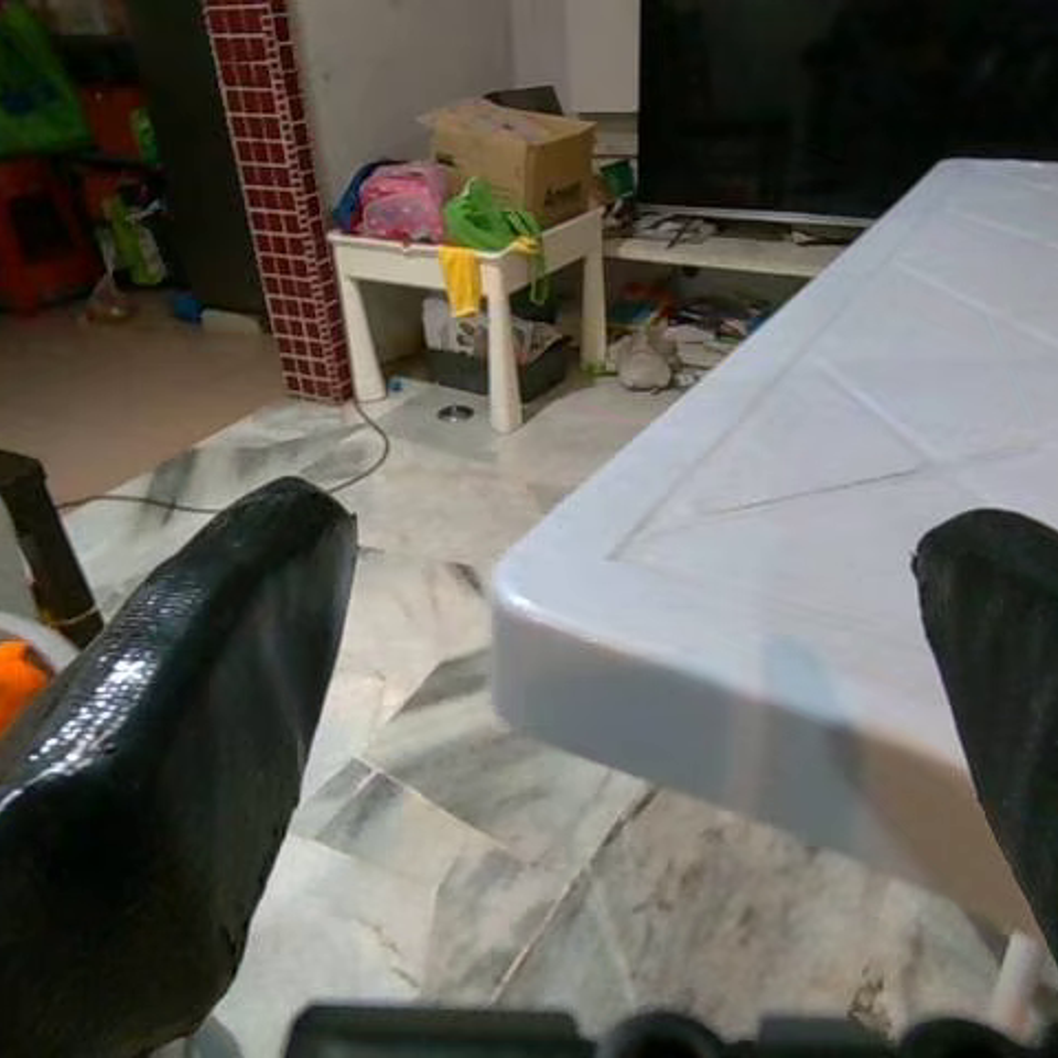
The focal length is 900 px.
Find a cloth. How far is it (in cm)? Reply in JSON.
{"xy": [457, 258], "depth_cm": 173.3}
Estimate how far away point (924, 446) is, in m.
0.290
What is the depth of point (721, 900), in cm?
94.9
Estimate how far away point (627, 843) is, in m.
1.018
